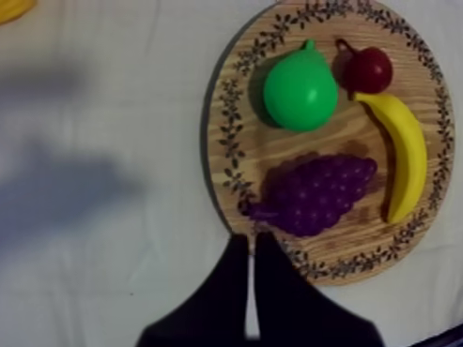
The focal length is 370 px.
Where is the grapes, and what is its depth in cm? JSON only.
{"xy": [316, 192], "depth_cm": 33.3}
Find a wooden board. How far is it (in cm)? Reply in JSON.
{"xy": [365, 230], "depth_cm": 40.6}
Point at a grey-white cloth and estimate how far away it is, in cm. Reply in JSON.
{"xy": [119, 113], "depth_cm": 31.7}
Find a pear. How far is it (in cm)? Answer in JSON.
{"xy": [300, 92], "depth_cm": 31.3}
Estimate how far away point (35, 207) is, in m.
0.30
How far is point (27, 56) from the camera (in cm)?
28.1
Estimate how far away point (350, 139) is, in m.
0.39
